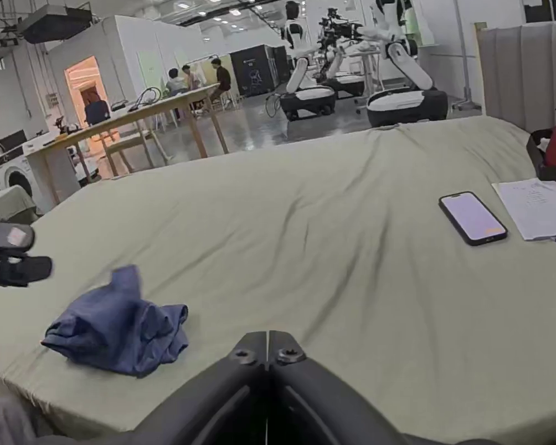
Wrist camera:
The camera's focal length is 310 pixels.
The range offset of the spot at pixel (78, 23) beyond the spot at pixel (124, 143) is 2.1 m.
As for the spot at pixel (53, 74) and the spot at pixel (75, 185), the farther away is the spot at pixel (53, 74).
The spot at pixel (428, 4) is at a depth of 2.9 m.
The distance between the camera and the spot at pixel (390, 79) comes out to 4.8 m.
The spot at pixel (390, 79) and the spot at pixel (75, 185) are 4.9 m apart.
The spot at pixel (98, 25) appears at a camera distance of 5.6 m.
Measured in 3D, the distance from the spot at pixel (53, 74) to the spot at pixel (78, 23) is 1.8 m.
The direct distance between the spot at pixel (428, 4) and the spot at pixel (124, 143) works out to 3.9 m.
